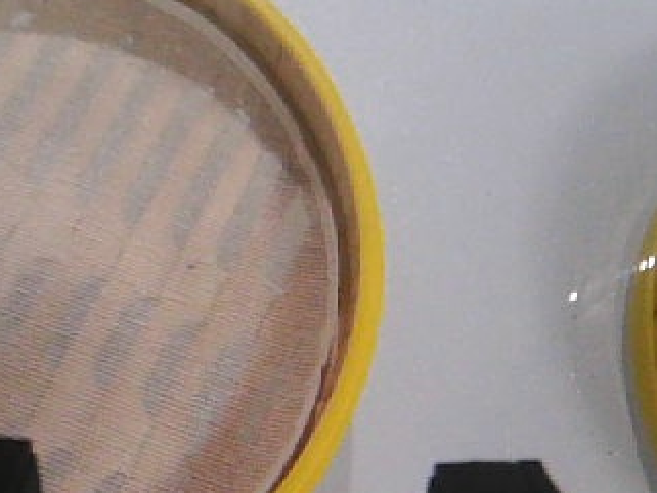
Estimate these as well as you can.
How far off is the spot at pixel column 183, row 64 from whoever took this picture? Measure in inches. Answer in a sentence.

The spot at pixel column 183, row 64 is at a depth of 12.8 in.

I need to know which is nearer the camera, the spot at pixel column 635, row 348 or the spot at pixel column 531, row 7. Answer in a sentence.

Comparing how far the spot at pixel column 635, row 348 and the spot at pixel column 531, row 7 are from the camera, the nearer is the spot at pixel column 635, row 348.

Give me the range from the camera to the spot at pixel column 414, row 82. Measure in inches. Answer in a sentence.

In this image, the depth of the spot at pixel column 414, row 82 is roughly 14.5 in.

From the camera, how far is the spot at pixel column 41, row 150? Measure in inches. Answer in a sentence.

The z-distance from the camera to the spot at pixel column 41, row 150 is 12.8 in.

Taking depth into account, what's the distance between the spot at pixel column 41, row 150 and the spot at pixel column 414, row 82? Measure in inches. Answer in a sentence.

As the crow flies, the spot at pixel column 41, row 150 to the spot at pixel column 414, row 82 is 5.3 in.

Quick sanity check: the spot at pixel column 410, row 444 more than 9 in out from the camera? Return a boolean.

true

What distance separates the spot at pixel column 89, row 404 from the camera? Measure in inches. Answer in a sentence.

The z-distance from the camera to the spot at pixel column 89, row 404 is 11.6 in.

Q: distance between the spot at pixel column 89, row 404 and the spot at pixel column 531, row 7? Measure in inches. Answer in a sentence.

The direct distance between the spot at pixel column 89, row 404 and the spot at pixel column 531, row 7 works out to 8.7 in.

